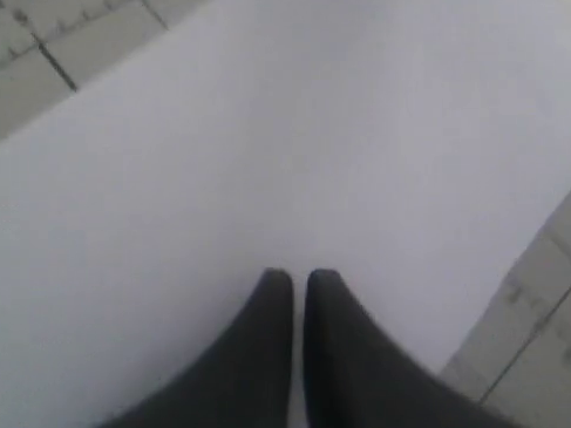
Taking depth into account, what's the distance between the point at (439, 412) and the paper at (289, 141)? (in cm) Around 9.5 cm.
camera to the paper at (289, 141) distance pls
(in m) I'd estimate 0.151 m.
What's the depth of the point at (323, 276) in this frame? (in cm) It's roughly 11.6 cm from the lens.
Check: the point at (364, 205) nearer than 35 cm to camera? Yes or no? Yes.
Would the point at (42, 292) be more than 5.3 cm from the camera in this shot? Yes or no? Yes.
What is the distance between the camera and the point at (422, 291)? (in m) Estimated at 0.147 m.
